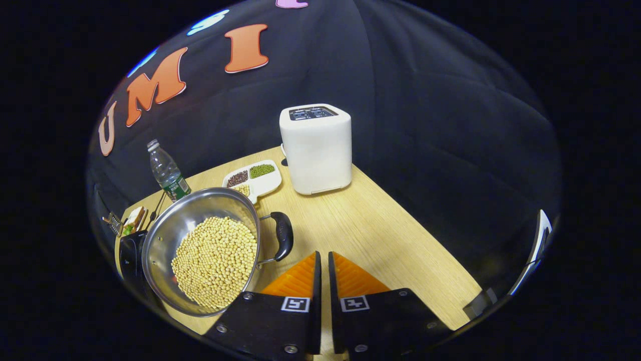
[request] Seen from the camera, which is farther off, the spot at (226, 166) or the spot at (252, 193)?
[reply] The spot at (226, 166).
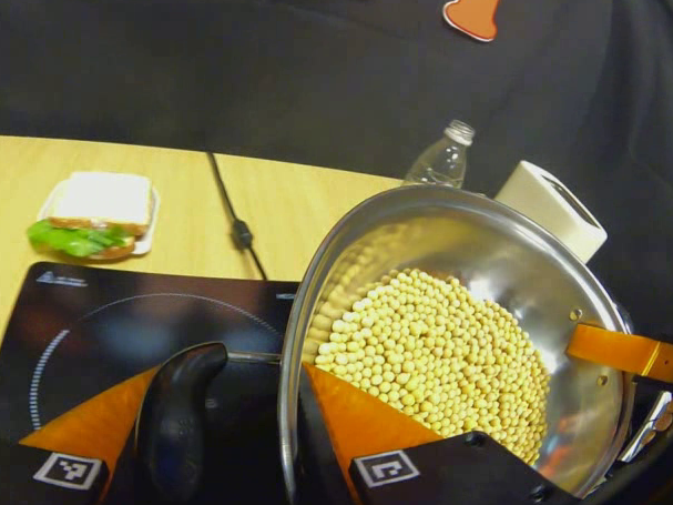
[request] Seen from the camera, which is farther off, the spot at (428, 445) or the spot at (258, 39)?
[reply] The spot at (258, 39).
